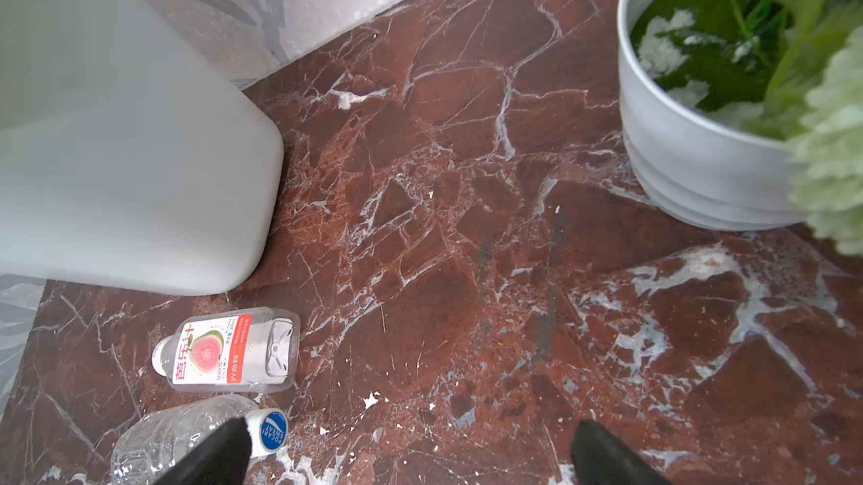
To find the potted plant near [752, 34] in a copy of this photo flipped top-to-bottom, should you look on the left or right?
(a) left
(b) right

(b)

Would a gripper starting at the right edge of the image have less or more risk of hitting the flower pot near [713, 173] than one at the left edge?
(a) less
(b) more

(b)

